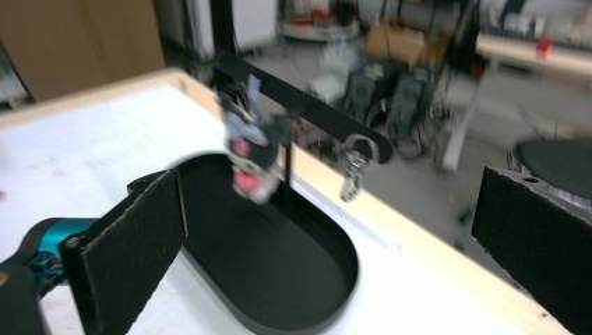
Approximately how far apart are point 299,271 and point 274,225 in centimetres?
7.3

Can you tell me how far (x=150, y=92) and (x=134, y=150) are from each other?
0.202m

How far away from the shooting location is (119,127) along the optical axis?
0.539 metres

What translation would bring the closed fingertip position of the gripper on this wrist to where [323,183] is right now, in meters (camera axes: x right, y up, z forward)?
(0.034, -0.019, 0.364)

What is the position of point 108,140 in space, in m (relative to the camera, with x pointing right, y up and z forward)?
(-0.316, 0.045, 0.509)

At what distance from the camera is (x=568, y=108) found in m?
1.436

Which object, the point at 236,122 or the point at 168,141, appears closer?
the point at 236,122

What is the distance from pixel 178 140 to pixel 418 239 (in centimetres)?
41.4

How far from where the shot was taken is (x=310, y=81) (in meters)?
2.224

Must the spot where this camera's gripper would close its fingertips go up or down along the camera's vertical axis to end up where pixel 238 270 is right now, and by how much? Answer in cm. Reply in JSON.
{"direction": "down", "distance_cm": 11.1}

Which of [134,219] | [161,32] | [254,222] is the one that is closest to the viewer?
[134,219]

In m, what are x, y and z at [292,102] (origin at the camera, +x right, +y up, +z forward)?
(-0.003, 0.061, 0.290)

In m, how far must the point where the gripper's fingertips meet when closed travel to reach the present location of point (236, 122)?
0.226

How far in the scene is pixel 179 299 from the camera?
0.317 m

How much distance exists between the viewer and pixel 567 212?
2.50 inches

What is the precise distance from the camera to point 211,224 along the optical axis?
39.3 cm

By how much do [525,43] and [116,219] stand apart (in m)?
1.525

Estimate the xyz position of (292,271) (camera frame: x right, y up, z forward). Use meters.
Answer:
(-0.004, -0.121, 0.351)

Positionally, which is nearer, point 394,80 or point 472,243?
point 472,243

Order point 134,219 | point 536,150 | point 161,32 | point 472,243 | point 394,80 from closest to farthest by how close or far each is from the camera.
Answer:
point 134,219 → point 536,150 → point 472,243 → point 394,80 → point 161,32

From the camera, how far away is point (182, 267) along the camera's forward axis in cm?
34.5

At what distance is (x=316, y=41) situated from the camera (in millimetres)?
2865

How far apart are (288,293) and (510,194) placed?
0.958 ft

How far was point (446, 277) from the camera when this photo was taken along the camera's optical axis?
371 millimetres

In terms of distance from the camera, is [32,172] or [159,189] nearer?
[159,189]

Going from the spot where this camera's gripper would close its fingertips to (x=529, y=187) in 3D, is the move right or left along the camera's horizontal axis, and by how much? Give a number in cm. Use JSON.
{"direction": "right", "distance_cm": 4.8}

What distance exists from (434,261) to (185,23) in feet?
4.397
